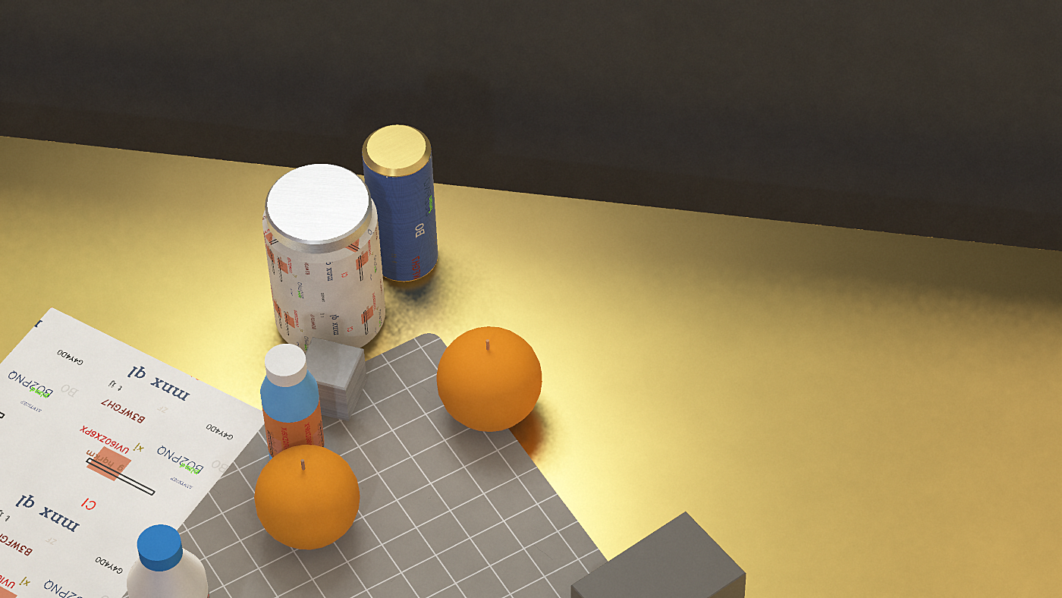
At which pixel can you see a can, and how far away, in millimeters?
(402,199), 2324 millimeters

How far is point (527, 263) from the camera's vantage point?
95.09 inches

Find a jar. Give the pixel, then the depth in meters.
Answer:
(324,256), 2.265 meters

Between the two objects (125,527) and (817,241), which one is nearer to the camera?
(125,527)

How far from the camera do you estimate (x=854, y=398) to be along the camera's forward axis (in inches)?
91.52

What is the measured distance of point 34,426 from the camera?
232.1 centimetres

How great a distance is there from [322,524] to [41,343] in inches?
12.43

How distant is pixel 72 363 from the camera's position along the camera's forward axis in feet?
7.74

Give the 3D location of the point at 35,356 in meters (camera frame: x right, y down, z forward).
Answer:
(-0.386, 0.045, 2.364)

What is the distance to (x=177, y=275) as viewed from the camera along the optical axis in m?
2.41

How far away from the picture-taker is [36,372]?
7.722 ft

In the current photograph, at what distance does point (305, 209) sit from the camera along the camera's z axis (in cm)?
227.3

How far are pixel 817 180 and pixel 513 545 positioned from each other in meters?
0.48

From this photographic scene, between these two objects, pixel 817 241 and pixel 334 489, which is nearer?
pixel 334 489

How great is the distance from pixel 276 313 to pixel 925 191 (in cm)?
56.7

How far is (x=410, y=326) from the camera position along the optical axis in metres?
2.38

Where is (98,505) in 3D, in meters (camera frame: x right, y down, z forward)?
(-0.324, 0.155, 2.273)

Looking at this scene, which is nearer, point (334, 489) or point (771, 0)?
point (334, 489)

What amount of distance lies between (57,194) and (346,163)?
0.906 feet
